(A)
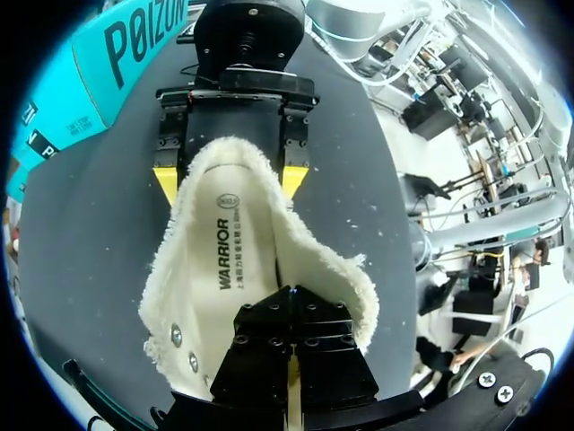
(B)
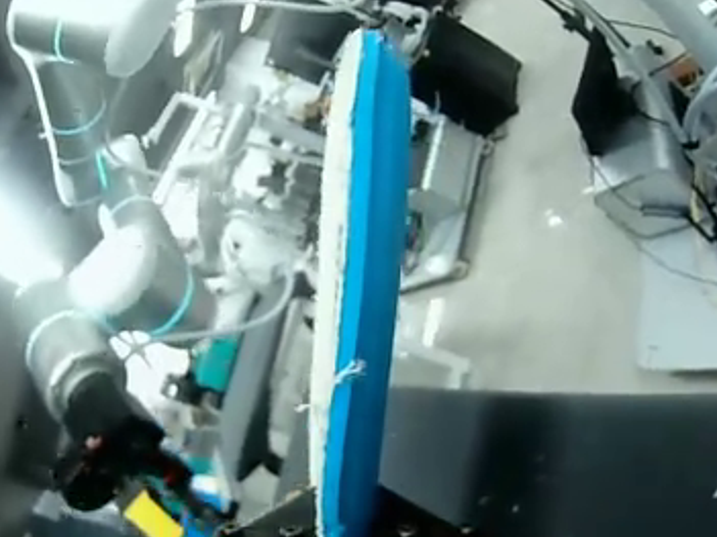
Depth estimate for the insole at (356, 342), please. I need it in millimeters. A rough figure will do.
74
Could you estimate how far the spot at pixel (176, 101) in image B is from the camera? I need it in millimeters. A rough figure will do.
1909
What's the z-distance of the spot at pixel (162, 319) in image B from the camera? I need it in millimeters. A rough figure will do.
440
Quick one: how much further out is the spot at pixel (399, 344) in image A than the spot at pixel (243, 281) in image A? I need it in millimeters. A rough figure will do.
64
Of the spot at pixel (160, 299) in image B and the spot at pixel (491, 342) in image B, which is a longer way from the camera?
spot at pixel (491, 342) in image B
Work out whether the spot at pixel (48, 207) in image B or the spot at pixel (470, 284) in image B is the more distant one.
spot at pixel (48, 207) in image B
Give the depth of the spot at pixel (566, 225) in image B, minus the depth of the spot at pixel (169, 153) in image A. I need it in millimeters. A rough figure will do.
1233
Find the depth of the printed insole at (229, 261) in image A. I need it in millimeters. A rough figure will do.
128
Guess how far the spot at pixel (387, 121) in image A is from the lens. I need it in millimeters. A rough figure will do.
1576
